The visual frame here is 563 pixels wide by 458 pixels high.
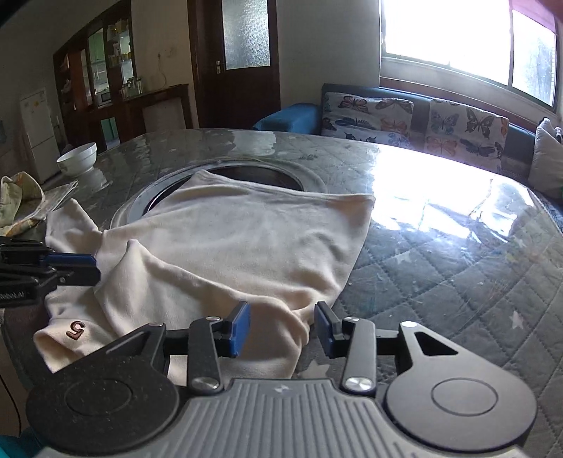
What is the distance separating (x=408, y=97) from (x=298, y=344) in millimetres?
1905

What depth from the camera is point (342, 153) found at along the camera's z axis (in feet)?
1.628

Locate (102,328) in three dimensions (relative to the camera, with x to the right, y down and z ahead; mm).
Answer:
(-155, 73, 181)

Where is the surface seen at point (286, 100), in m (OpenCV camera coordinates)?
(0.047, -1.179, 1.916)

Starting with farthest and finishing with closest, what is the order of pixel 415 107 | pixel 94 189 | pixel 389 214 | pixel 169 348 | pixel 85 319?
pixel 415 107
pixel 94 189
pixel 389 214
pixel 85 319
pixel 169 348

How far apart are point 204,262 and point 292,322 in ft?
0.394

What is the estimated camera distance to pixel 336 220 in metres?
0.297

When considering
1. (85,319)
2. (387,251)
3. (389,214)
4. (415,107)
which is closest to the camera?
(85,319)

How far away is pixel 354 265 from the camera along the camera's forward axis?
0.778 ft

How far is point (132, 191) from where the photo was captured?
41.0cm

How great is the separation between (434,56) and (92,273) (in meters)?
2.968

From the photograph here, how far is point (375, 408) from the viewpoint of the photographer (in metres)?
0.044

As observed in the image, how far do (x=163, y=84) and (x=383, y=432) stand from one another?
9.922ft

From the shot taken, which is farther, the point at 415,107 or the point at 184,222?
the point at 415,107

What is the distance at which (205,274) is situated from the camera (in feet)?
0.784

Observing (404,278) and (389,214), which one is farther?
(389,214)

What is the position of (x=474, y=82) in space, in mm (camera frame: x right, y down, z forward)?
(1854, -1558, 1615)

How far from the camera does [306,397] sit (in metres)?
0.050

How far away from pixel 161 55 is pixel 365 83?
206.3 centimetres

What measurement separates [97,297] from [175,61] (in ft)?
9.040

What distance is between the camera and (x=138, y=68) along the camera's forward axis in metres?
2.132

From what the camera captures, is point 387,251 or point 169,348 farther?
point 387,251

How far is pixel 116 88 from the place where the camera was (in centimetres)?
250.8
